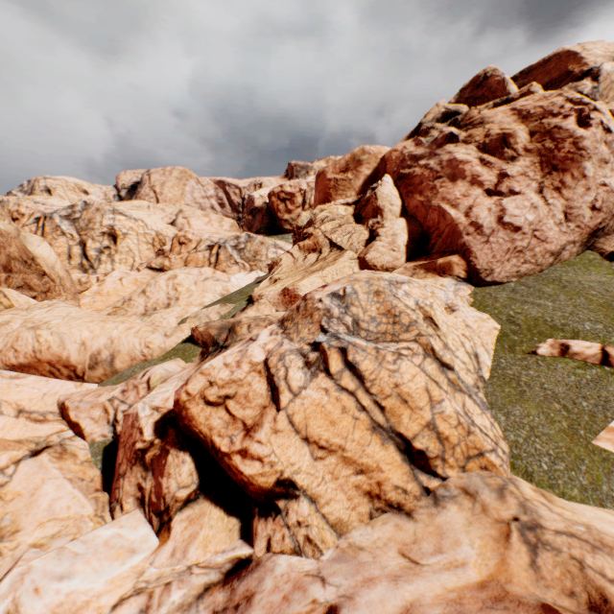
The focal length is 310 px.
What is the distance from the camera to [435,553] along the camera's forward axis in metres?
4.21

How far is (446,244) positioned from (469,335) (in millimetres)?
3887

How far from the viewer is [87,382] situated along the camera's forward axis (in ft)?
31.3

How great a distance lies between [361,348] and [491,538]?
3.16 metres

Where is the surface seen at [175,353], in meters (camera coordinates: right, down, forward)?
(-4.16, 1.47, 9.69)

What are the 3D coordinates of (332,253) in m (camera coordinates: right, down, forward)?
(0.99, -2.08, 11.98)

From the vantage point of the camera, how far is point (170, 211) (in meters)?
60.8

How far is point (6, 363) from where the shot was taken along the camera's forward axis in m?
9.10

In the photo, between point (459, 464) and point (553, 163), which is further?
point (553, 163)

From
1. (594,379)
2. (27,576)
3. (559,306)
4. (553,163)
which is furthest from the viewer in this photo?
(553,163)

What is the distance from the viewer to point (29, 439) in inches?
300

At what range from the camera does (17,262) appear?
61.7ft

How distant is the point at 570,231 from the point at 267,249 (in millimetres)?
24527

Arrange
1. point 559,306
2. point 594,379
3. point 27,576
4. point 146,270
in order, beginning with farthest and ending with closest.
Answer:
point 146,270, point 559,306, point 594,379, point 27,576

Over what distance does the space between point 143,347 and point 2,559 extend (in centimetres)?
563

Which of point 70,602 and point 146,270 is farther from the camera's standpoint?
point 146,270

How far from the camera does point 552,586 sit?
11.3 feet

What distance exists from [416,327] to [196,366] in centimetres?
609

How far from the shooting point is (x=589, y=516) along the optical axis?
14.7 feet

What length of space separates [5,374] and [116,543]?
7178mm

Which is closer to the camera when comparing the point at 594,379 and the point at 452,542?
the point at 452,542

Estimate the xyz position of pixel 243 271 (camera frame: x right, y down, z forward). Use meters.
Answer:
(-6.02, -3.39, 28.95)

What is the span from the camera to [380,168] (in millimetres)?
14492
